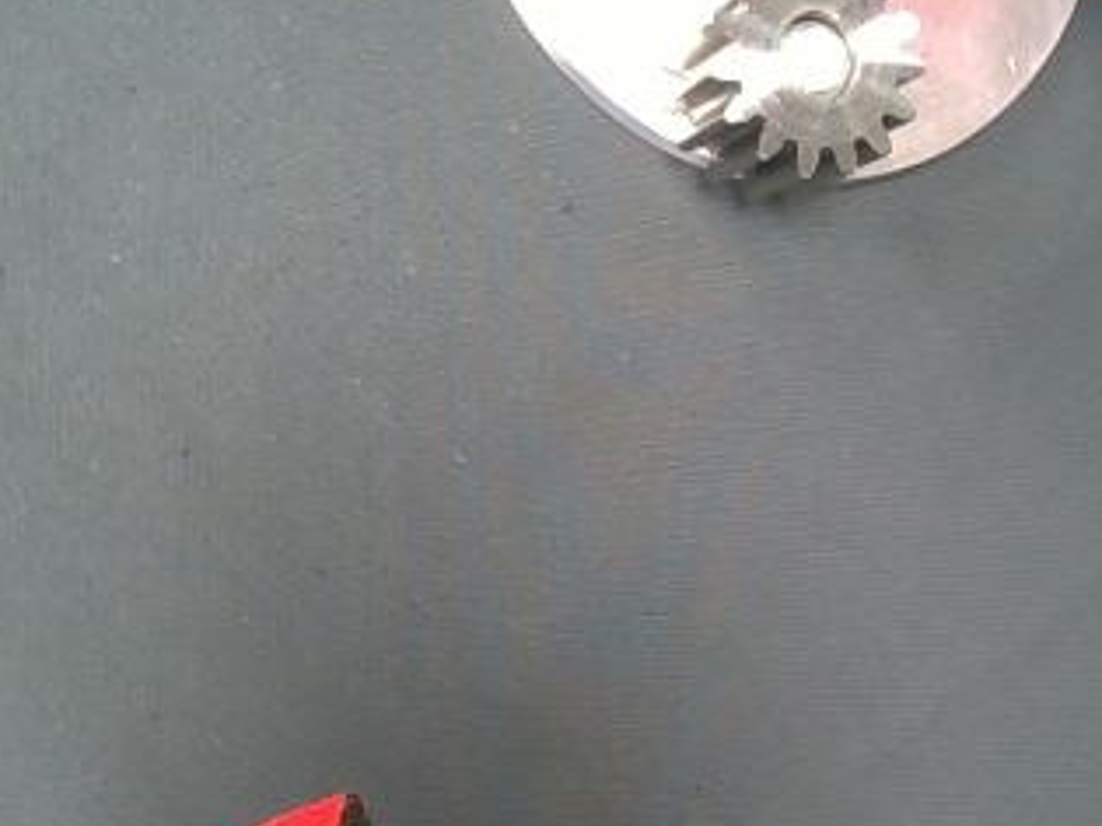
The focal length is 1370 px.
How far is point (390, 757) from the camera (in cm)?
25.6
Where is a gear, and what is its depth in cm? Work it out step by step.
Position in the image: (802, 61)
Opposite edges: (690, 57), (918, 57)
Size in the image = 918 - 690 = 228 px
Real size ≈ 4.2 cm
Depth = focal length × real size / size in the image = 1370 × 4.2 / 228 = 25.2 cm
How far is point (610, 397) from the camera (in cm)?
26.6
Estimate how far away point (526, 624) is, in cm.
26.3
